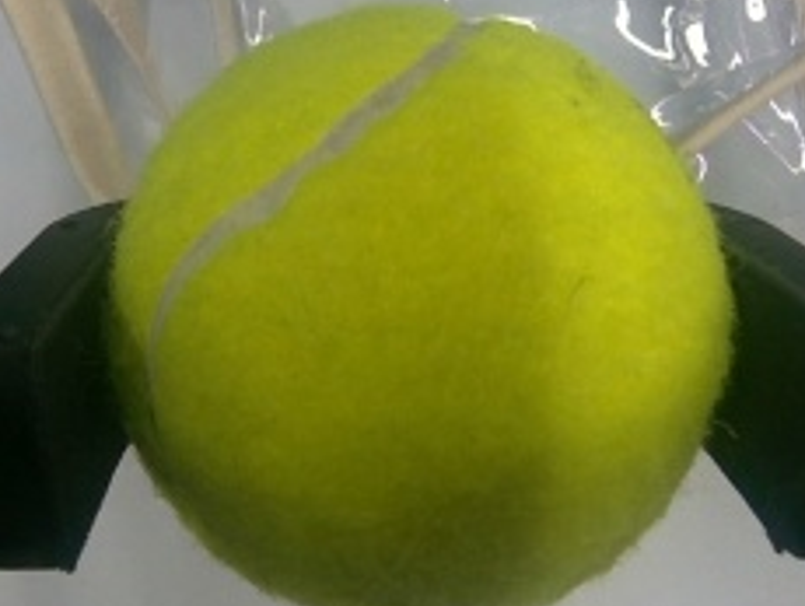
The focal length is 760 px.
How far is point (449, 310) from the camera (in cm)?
6.8
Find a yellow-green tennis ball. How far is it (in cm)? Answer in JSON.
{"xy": [421, 317], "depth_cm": 6.8}
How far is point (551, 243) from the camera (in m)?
0.070
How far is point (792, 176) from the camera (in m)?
0.315
